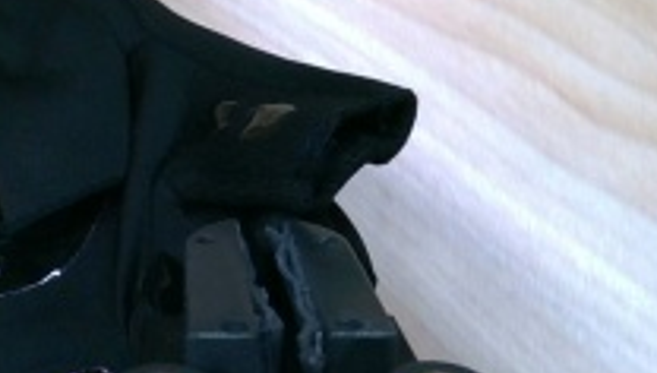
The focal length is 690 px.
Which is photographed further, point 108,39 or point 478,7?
point 478,7

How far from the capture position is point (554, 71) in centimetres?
19.8

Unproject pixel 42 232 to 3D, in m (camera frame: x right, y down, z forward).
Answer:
(-0.068, 0.011, 0.156)

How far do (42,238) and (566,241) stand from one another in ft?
0.415

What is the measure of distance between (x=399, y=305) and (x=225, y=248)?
7.0cm

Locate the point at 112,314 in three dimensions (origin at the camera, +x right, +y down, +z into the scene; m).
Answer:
(-0.048, 0.028, 0.146)

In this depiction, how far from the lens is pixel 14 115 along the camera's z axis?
0.165 metres

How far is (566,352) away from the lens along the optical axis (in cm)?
16.6

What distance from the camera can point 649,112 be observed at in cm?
19.3

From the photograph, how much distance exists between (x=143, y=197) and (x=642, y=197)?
4.75 inches

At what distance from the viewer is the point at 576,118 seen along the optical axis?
0.630 feet

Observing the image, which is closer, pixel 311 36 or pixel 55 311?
pixel 55 311

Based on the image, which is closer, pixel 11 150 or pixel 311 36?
pixel 11 150

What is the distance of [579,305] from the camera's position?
0.562 ft

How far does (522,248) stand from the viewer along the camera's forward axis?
177 mm

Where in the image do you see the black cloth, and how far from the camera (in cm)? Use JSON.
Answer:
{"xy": [11, 150], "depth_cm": 16.0}

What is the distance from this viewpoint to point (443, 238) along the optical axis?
0.178 meters
